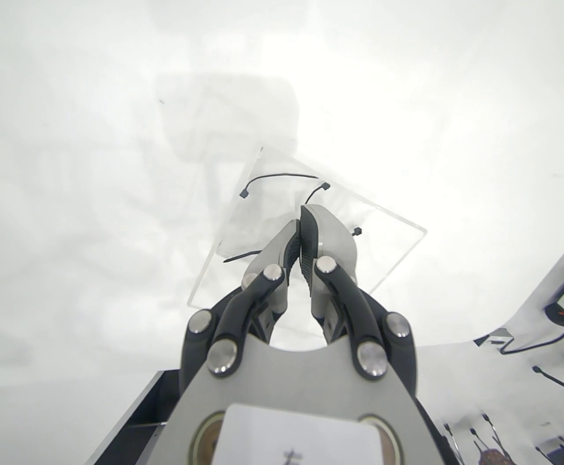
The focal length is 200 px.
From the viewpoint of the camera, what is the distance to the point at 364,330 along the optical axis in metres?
0.064

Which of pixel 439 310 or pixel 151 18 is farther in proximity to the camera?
pixel 439 310

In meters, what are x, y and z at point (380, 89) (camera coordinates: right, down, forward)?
(0.046, -0.072, 0.111)

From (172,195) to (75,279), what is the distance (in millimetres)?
105

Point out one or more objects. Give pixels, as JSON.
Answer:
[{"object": "thin black zip tie", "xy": [315, 191]}, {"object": "clear plastic sheet", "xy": [387, 247]}]

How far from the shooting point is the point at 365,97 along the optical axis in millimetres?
112

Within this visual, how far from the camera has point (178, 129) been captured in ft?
0.355

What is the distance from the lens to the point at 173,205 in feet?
0.419

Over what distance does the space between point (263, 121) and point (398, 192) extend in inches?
4.11

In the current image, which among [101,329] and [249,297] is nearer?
[249,297]

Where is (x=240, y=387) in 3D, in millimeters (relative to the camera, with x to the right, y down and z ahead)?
(-16, 46, 53)

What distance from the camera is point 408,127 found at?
0.401 feet

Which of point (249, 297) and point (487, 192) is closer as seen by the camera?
point (249, 297)

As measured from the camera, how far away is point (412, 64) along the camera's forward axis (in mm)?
107

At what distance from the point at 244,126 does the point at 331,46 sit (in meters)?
0.059

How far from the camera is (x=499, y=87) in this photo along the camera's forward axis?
0.117 meters

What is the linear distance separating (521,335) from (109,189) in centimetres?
262.5

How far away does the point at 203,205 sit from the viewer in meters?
0.130
